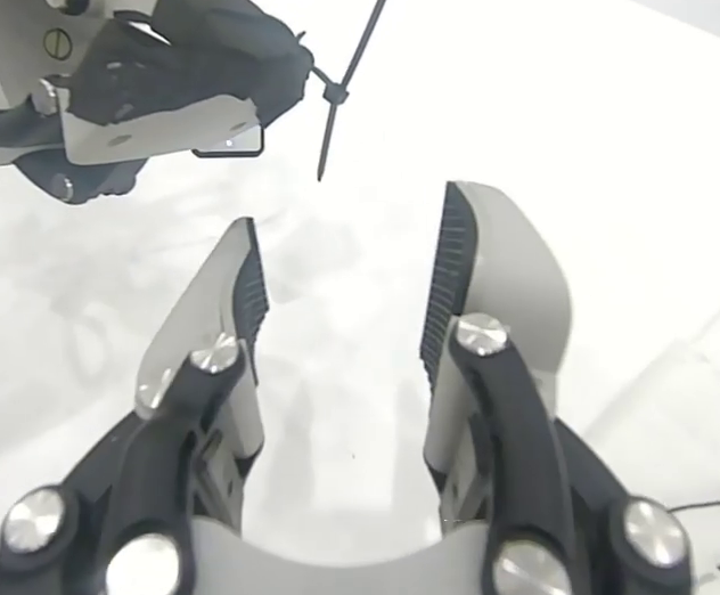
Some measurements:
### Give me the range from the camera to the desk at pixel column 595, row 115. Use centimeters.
about 32.9 cm

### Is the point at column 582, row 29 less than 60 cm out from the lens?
yes

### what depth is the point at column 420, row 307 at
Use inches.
about 11.0 in

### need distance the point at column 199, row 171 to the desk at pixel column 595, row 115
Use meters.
about 0.270 m

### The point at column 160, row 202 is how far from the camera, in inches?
about 12.8 in

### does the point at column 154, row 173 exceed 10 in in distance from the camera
yes

